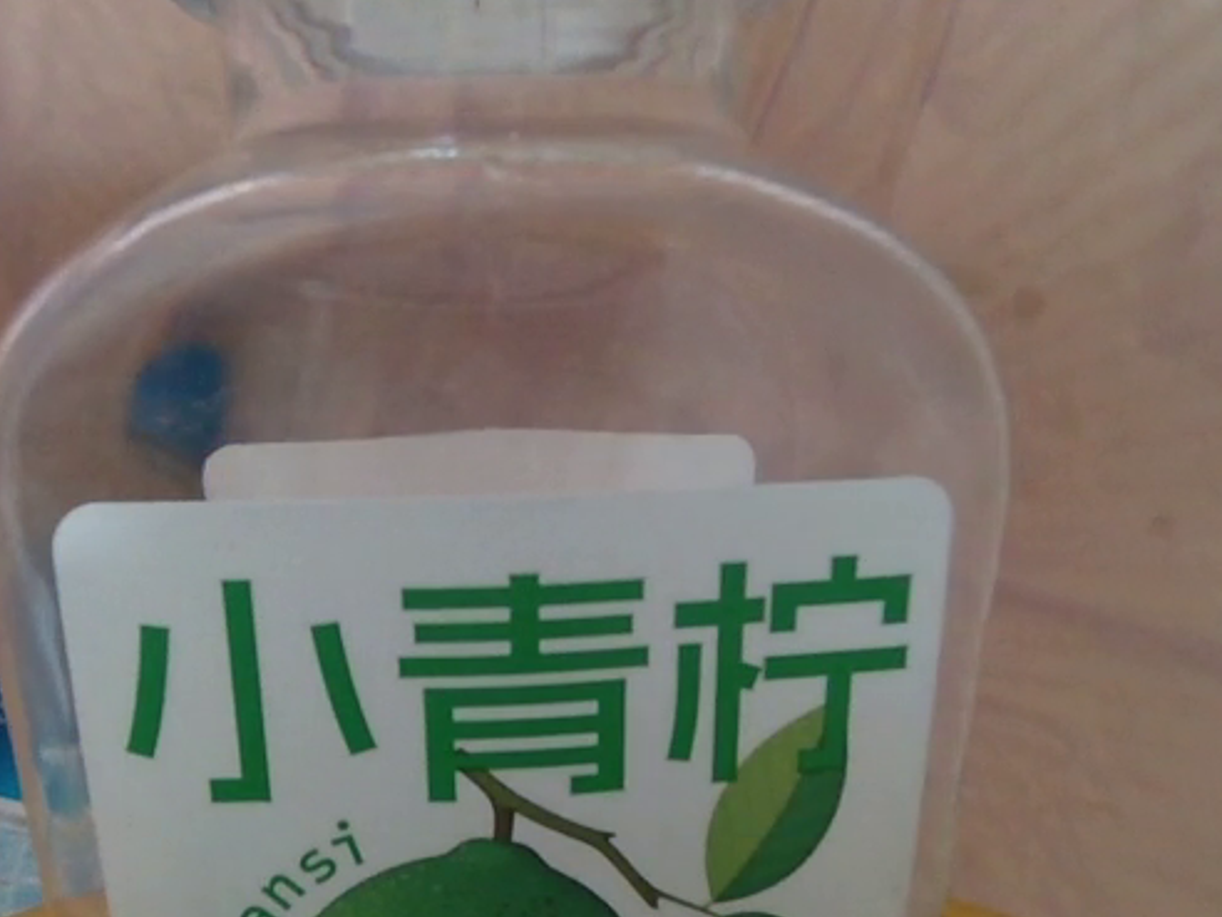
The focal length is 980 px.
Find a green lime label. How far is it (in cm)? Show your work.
Pixel: (507, 803)
Edge pixels: (99, 850), (916, 825)
Span in the image = sqrt((916 - 99)^2 + (850 - 825)^2) = 817 px
Real span: about 5.2 cm
Distance from the camera = focal length * real span / span in the image = 980 * 5.2 / 817 = 6.2 cm
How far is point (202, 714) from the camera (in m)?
0.06
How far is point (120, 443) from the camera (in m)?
0.06
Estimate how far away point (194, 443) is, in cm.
6.0
